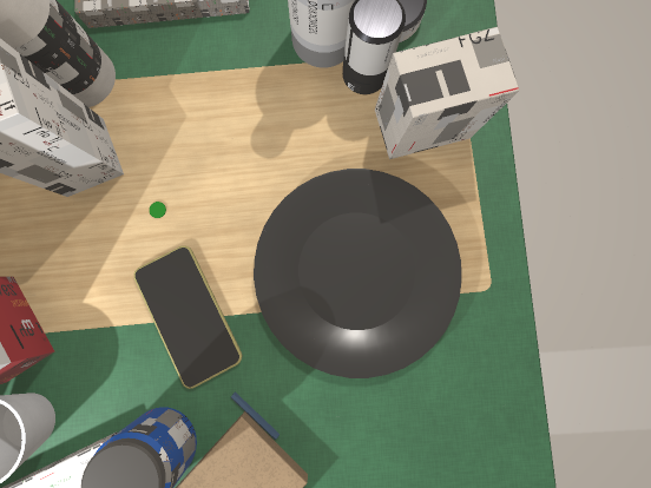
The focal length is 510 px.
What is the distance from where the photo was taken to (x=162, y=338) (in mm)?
554

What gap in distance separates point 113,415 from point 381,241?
34.2cm

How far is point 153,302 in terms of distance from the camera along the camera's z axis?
0.556 m

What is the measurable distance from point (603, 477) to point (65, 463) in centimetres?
126.1

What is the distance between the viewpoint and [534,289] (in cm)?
132.8

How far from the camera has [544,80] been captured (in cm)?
137.5

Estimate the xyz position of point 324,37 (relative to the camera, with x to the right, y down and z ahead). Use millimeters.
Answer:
(0, -215, 514)

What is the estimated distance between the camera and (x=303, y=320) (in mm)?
556

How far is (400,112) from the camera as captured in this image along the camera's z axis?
0.472 meters

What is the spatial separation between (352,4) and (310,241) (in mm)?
249

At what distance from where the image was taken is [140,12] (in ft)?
1.862

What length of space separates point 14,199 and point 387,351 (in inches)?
17.70

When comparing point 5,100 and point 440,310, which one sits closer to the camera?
point 5,100

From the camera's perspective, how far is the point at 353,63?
515 mm

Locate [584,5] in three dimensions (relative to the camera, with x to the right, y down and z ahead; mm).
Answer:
(728, -671, 1395)
